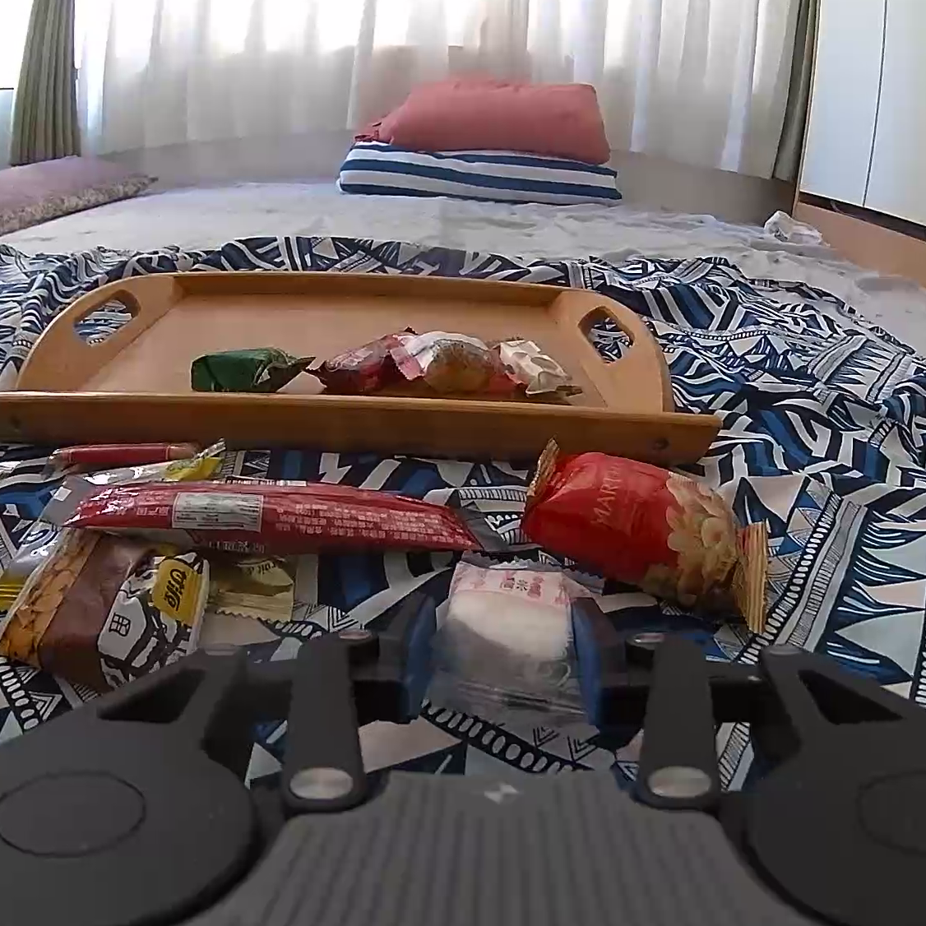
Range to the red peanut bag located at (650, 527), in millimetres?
180
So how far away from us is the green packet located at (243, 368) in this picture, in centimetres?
26.1
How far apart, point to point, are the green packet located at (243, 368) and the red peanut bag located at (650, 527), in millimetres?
192
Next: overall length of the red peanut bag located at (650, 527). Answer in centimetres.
8.1
